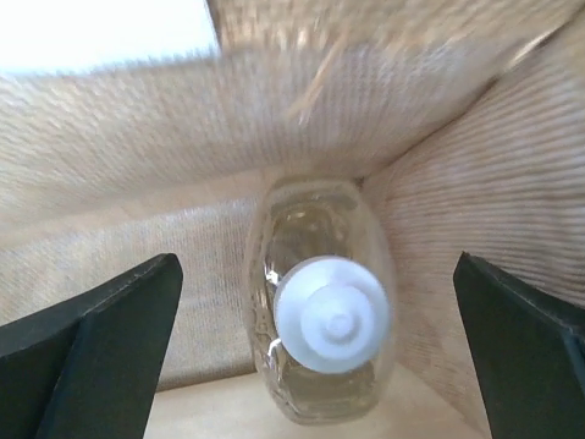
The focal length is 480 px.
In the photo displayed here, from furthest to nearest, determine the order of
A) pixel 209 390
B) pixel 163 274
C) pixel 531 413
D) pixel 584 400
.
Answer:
1. pixel 209 390
2. pixel 163 274
3. pixel 531 413
4. pixel 584 400

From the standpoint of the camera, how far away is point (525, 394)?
0.098m

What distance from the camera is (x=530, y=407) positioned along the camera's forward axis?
0.096 m

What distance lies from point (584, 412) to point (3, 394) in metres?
0.090

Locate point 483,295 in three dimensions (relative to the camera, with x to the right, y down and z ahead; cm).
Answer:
(5.1, 2.0, 12.5)

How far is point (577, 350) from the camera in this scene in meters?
0.078

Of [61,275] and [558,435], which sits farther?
[61,275]

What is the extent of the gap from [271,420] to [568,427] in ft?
0.579

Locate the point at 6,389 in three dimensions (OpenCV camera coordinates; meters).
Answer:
(-0.042, 0.025, 0.074)

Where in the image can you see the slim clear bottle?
[324, 319]

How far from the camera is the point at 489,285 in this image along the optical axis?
12.0cm

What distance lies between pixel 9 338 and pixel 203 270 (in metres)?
0.211

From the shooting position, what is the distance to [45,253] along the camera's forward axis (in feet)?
0.975

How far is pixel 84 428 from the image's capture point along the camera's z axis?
0.317ft

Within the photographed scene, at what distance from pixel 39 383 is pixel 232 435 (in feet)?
0.543

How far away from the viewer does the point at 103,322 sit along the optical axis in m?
0.103

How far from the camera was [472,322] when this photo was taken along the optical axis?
13.4cm
